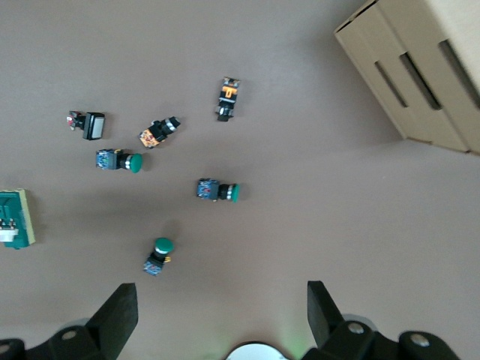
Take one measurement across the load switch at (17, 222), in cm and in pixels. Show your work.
True span ≈ 12.7 cm
Endpoints: (17, 189), (17, 249)
Span in the image = 249 - 189 = 60 px
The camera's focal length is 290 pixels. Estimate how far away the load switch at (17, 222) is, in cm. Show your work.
Depth = focal length * true span / span in the image = 290 * 12.7 / 60 = 61.4 cm
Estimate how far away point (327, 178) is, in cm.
57.9
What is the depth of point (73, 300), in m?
0.67
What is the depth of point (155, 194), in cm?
59.4
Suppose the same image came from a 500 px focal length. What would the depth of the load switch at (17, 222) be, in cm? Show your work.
Depth = focal length * true span / span in the image = 500 * 12.7 / 60 = 105.8 cm
